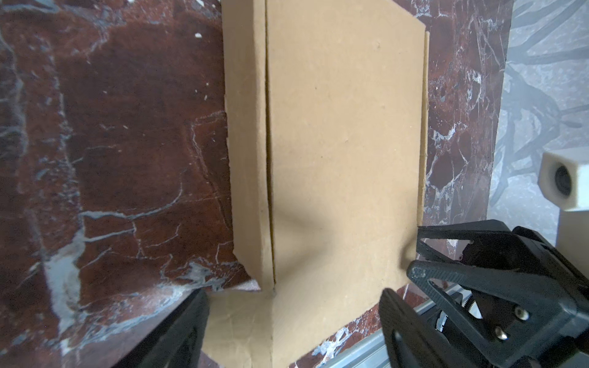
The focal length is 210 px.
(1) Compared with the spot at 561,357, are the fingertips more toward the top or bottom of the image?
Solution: The fingertips are closer to the top edge than the spot at 561,357.
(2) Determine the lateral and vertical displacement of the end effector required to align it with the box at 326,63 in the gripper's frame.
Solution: Approximately 2 cm to the right and 9 cm up.
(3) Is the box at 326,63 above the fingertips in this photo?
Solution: Yes.
